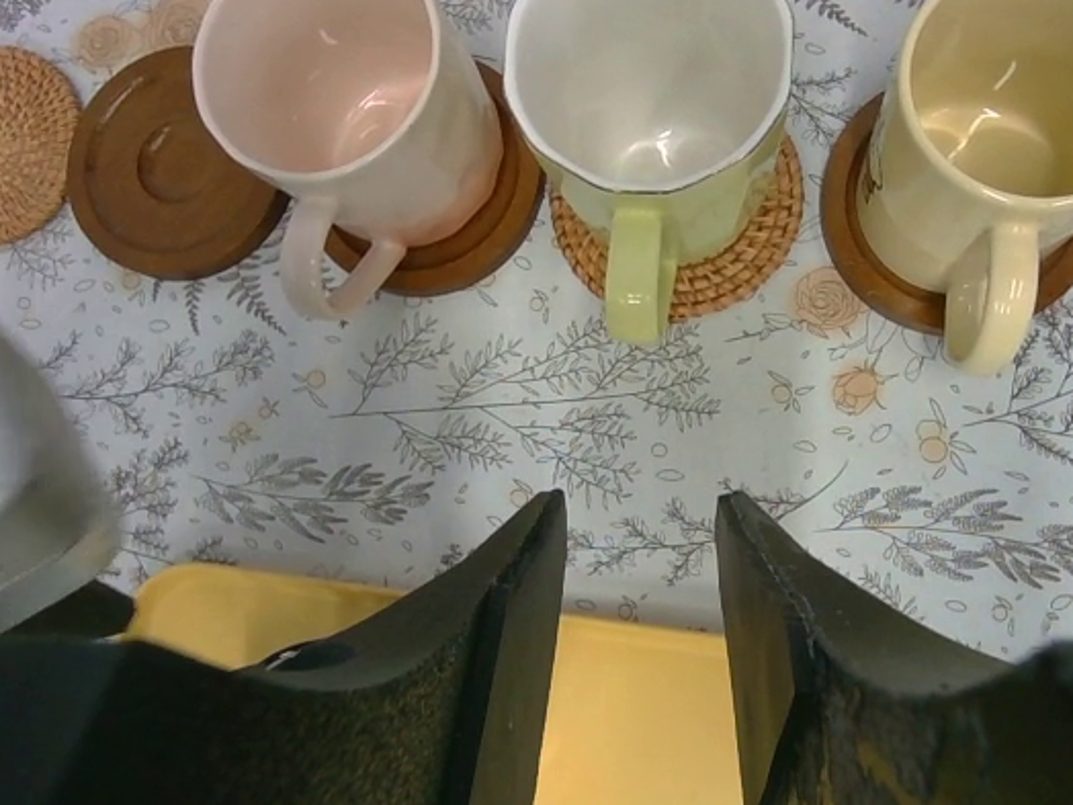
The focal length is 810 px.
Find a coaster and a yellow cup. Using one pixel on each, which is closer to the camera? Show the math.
Coaster: pixel (904, 302), depth ≈ 31.6 cm
Yellow cup: pixel (648, 50), depth ≈ 28.0 cm
Compare the depths: 28.0 < 31.6
Answer: yellow cup
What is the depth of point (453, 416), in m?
0.344
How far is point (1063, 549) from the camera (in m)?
0.309
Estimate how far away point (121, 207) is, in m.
0.364
